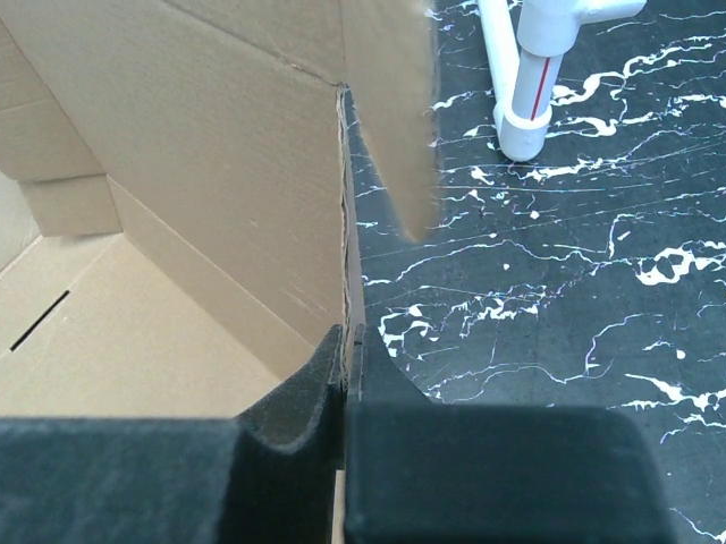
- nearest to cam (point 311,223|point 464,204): Point 311,223.
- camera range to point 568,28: 265 mm.
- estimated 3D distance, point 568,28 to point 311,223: 192 mm.
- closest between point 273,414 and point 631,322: Point 273,414.
